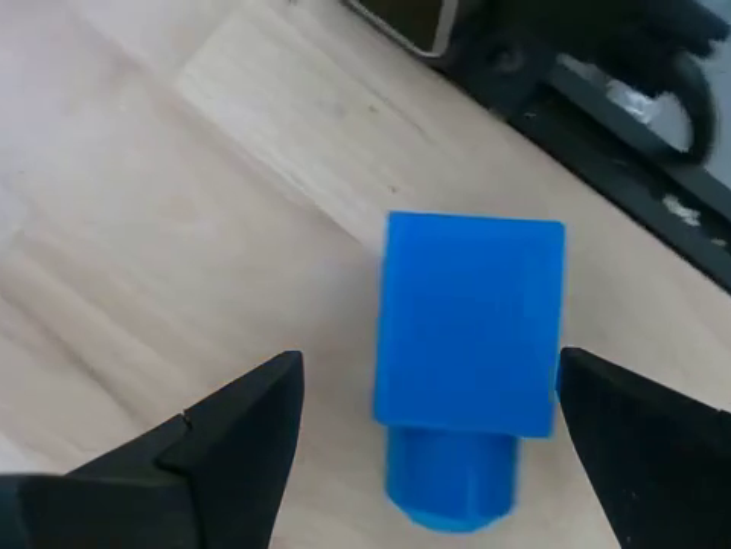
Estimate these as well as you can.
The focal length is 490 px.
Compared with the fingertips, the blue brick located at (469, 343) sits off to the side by 5mm to the right.
